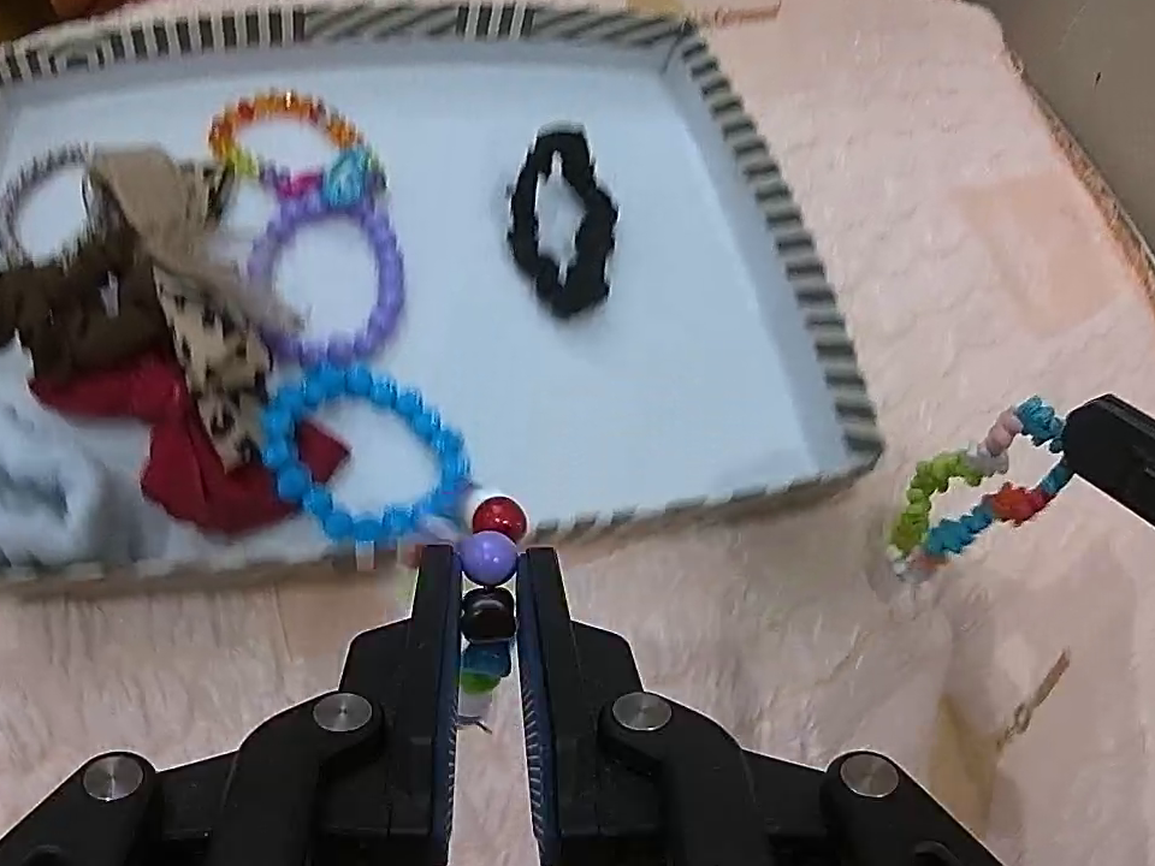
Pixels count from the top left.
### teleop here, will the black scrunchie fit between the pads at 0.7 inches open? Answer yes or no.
No

